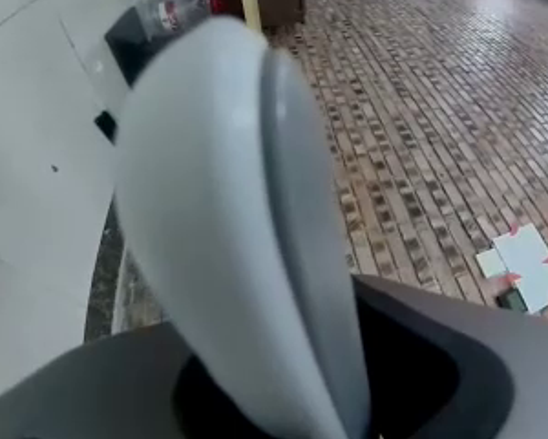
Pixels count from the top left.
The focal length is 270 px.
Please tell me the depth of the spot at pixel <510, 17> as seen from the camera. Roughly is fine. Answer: 157 centimetres
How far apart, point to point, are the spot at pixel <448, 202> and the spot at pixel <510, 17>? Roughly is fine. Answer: 255 centimetres
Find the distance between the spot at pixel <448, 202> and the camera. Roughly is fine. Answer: 91 centimetres
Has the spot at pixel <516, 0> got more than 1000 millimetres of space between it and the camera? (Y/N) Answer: Y
